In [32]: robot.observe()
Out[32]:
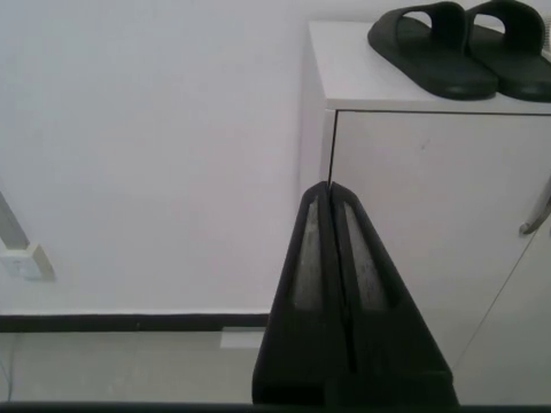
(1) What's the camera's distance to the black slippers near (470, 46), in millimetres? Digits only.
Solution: 308
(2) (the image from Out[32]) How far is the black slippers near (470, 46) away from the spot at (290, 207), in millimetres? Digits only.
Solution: 346
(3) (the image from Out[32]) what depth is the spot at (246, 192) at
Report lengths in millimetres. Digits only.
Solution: 576
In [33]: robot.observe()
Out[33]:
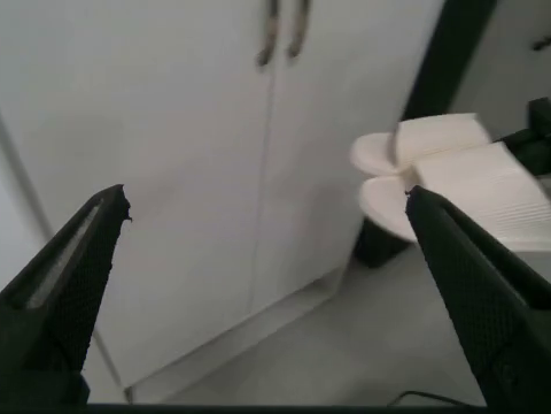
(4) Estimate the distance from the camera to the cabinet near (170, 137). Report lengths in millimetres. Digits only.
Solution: 253
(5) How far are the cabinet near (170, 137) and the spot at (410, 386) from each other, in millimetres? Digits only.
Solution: 627
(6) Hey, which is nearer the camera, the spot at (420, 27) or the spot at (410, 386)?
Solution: spot at (420, 27)
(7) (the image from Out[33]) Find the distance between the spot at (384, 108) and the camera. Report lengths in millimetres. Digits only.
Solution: 429
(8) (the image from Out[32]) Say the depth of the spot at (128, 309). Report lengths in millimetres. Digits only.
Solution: 750
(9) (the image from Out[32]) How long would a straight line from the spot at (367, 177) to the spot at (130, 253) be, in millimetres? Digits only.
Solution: 500
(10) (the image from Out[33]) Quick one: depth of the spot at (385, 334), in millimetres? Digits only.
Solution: 731
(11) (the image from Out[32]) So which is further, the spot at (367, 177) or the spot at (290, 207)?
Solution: spot at (290, 207)
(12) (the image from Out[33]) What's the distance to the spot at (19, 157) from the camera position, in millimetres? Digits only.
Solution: 189
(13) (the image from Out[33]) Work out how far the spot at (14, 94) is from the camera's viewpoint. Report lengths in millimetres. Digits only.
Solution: 173
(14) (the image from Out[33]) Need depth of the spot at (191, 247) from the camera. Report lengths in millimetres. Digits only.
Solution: 334
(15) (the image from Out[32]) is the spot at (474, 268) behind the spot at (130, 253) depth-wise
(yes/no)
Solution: No
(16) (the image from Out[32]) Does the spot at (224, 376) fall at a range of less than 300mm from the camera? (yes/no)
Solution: No
